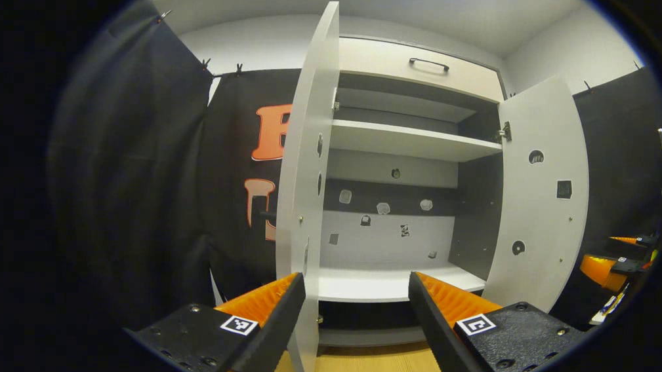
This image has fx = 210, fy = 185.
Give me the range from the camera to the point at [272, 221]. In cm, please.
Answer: 90.2 cm.
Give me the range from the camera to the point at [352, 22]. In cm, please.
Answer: 114.1 cm.
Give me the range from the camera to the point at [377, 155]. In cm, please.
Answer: 67.3 cm.
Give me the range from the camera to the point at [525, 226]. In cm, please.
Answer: 30.8 cm.
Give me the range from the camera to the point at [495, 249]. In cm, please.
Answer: 40.7 cm.
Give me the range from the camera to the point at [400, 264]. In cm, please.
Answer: 67.2 cm.
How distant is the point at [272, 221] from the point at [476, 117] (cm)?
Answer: 92.3 cm.
